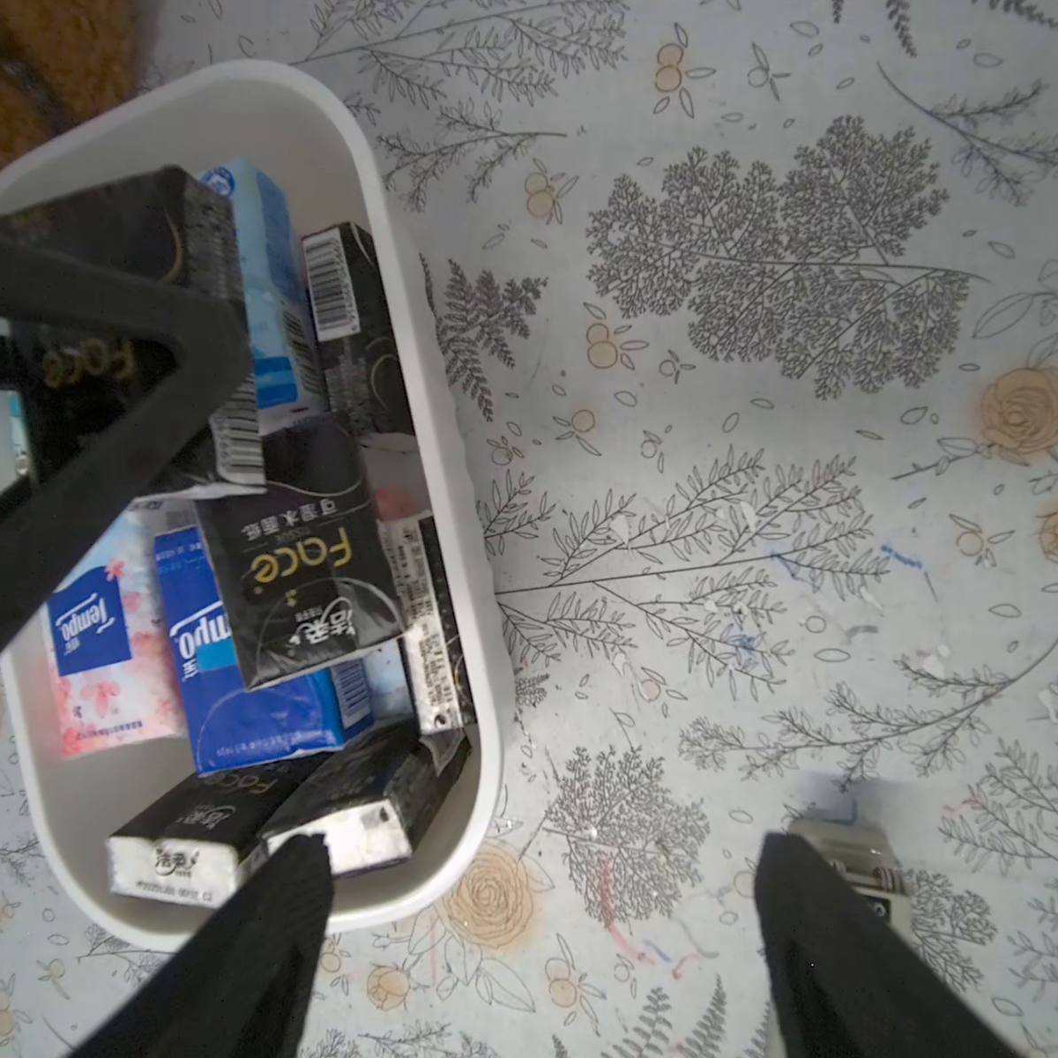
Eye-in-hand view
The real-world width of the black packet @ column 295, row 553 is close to 45 mm.
